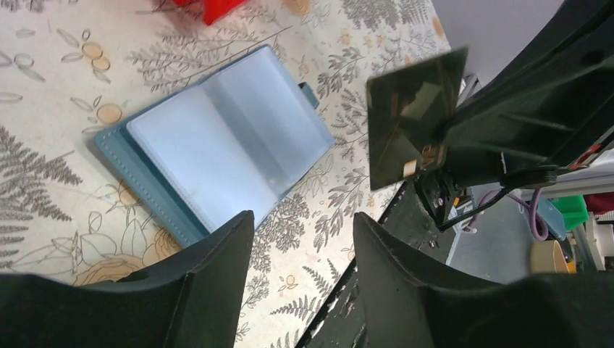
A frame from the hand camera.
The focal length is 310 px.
### As the camera sees it, are both 'the gripper isn't left of the floral-printed table covering at pixel column 96, row 56' and 'the floral-printed table covering at pixel column 96, row 56 isn't right of the gripper' true?
yes

### After spinning the image half a turn, is the blue card holder at pixel column 116, row 143 on the right-hand side?
yes

